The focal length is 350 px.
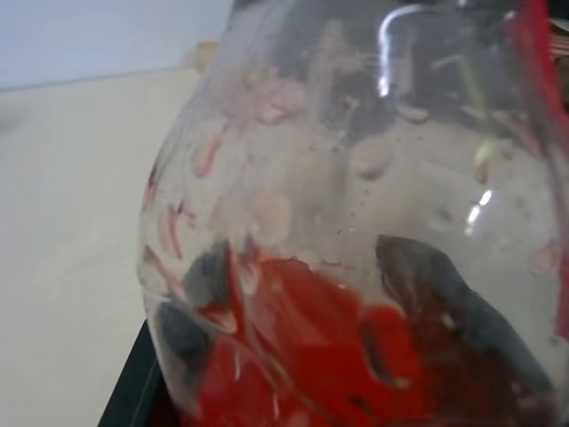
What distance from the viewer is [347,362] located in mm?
91

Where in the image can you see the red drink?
(302, 357)

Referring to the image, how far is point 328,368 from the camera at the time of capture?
87mm

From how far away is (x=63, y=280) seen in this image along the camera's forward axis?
9.34 inches
